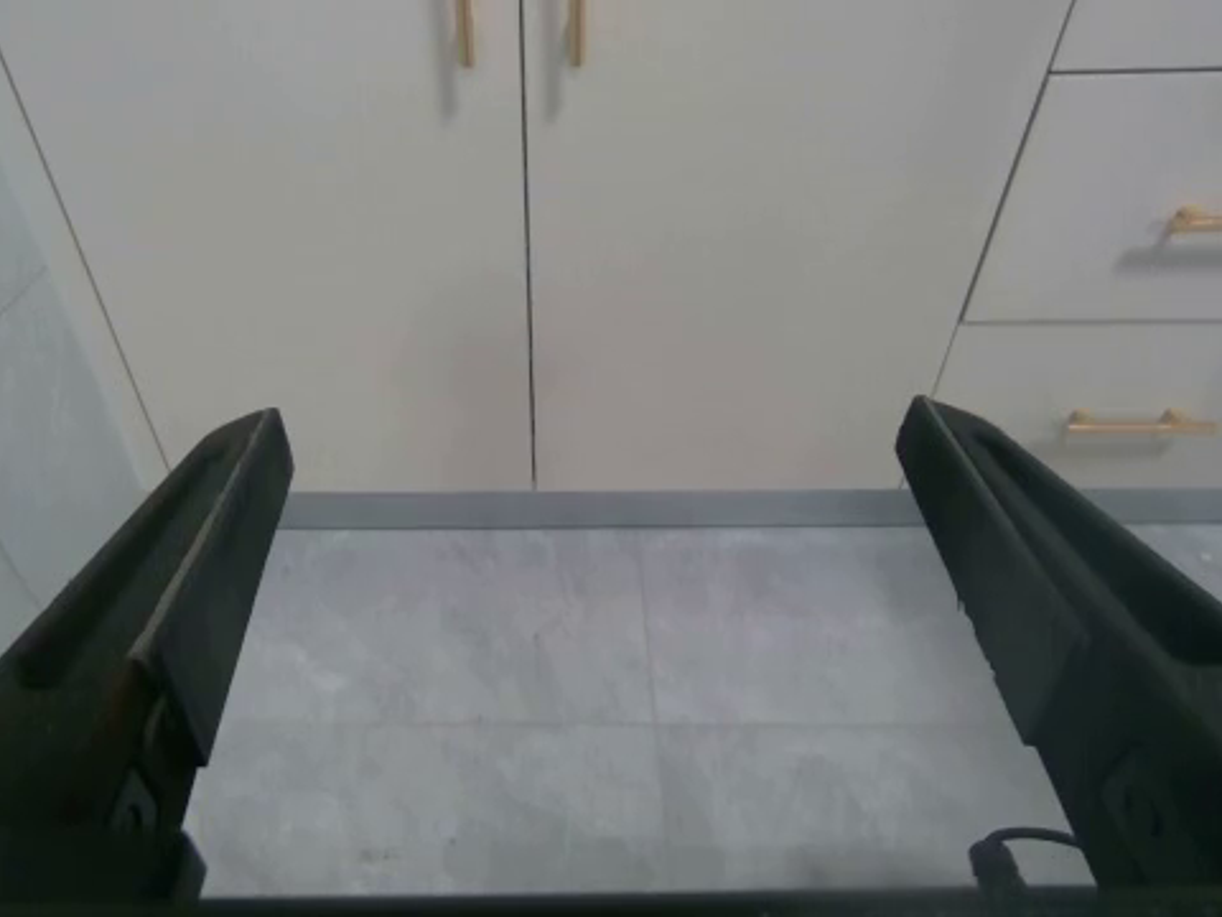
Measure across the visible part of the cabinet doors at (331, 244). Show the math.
Physical size ≈ 40.0 cm
Edges: (82, 244), (523, 244)
Apparent size = 523 − 82 = 441 px
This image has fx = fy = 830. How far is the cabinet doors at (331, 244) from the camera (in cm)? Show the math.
Distance from the camera = focal length × physical size ÷ apparent size = 830 × 40.0 ÷ 441 = 75.3 cm
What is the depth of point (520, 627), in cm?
94.0
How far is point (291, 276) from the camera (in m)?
0.767
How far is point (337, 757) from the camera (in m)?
0.811
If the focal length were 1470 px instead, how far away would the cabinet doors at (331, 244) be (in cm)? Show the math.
Distance from the camera = focal length × physical size ÷ apparent size = 1470 × 40.0 ÷ 441 = 133.3 cm
